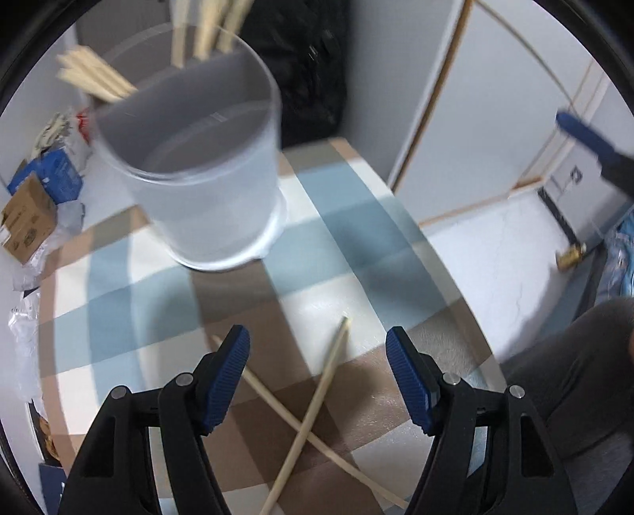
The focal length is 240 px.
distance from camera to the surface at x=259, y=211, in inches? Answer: About 6.1in
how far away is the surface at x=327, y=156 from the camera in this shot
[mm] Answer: About 260mm
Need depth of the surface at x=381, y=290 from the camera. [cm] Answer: About 18.8cm
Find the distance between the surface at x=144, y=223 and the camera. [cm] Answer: About 20.3cm
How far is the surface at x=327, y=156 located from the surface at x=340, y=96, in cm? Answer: About 16.3cm
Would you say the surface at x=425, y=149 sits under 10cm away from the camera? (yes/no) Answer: No
